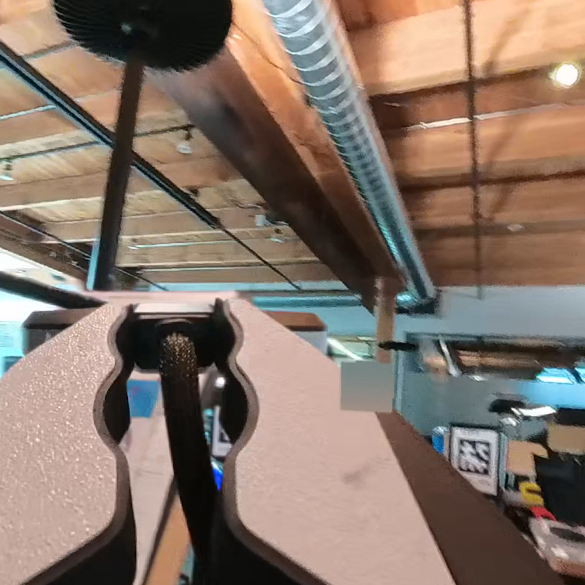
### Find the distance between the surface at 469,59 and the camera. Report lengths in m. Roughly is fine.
3.0

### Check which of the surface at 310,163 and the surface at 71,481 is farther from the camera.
surface at 310,163

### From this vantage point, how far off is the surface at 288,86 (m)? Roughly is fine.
3.3

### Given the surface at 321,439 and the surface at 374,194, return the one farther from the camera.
surface at 374,194

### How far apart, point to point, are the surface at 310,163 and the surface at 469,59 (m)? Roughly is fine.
1.4

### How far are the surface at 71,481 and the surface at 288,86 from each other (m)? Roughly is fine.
3.4

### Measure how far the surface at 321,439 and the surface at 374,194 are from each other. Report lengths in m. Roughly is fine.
4.1

